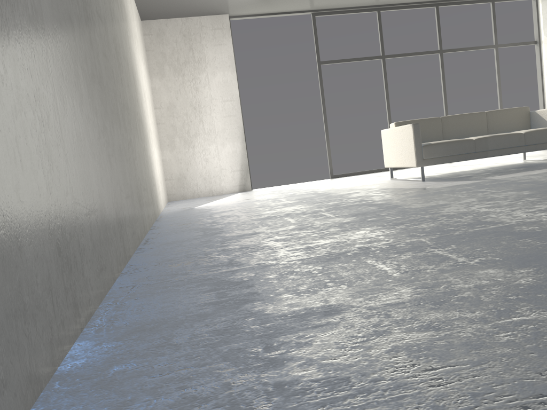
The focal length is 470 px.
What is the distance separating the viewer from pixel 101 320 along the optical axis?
1.44 m

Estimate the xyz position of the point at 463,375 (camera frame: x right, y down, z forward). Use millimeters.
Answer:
(337, 302, 839)

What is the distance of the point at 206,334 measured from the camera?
1208 mm

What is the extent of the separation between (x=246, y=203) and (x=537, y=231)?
3.29 m

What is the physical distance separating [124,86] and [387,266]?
2.42 metres

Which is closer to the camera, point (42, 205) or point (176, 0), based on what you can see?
point (42, 205)

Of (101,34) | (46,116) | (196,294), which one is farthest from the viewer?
(101,34)

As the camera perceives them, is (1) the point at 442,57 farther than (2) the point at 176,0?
Yes

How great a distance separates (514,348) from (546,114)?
5312 millimetres

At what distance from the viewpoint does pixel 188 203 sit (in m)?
5.87

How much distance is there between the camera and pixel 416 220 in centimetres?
251

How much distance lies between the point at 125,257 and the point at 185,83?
4760 millimetres

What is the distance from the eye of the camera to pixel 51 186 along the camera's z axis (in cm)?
126

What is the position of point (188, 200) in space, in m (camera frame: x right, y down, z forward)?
(-1.15, -0.05, 6.37)

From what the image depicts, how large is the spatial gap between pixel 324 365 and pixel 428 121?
4.89 m

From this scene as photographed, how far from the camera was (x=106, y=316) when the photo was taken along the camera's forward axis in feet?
4.84

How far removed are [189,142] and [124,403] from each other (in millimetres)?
5985

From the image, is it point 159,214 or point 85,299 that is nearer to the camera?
point 85,299

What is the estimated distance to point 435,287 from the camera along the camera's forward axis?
1.35m

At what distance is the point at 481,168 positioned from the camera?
5551 millimetres

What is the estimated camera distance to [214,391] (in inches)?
35.3

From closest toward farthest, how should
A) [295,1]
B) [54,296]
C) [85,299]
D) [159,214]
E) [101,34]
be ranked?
1. [54,296]
2. [85,299]
3. [101,34]
4. [159,214]
5. [295,1]

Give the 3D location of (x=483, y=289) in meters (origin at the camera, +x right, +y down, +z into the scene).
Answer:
(0.57, 0.23, 1.29)
